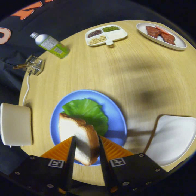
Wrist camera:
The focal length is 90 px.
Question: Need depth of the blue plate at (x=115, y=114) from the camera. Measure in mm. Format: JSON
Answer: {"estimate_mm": 171}

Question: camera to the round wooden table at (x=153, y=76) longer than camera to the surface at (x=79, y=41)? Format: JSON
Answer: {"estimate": false}

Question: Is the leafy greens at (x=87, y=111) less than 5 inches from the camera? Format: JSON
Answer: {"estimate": false}

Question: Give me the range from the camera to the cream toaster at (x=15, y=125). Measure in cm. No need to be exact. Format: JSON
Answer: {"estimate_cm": 24}

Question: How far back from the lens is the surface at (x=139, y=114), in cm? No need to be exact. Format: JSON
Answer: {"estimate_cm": 17}

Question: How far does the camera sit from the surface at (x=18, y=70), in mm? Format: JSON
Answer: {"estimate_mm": 696}

